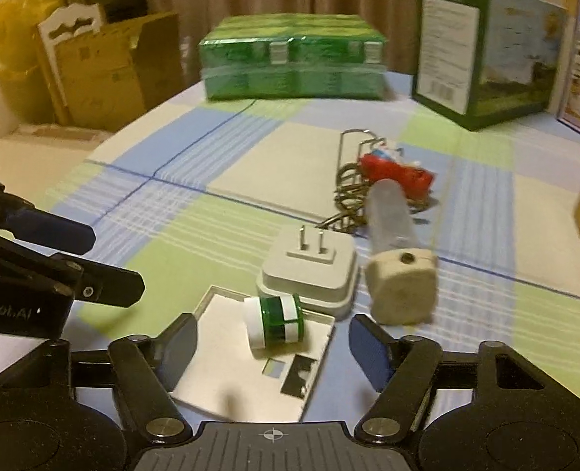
> Find the depth of the surface at column 326, row 42. (in millimeters)
~456 millimeters
> Would the surface at column 151, row 92 be more than 500 millimeters from the camera in this shot? (Y/N)
Y
> Give me the depth of the surface at column 249, row 363. (in millimeters)
~212 millimeters
> How far is the surface at column 402, row 210 from me, looking through this camera (millimeters)?
~251 millimeters
> Tell me if the surface at column 144, row 79 is beyond 2000 millimeters from the camera. (Y/N)
N
> hey which is further back, the surface at column 124, row 150 or the surface at column 169, row 109
the surface at column 169, row 109
> Give an estimate of the distance between the surface at column 151, row 92 and the surface at column 402, row 210. (in millimeters)
~1083 millimeters
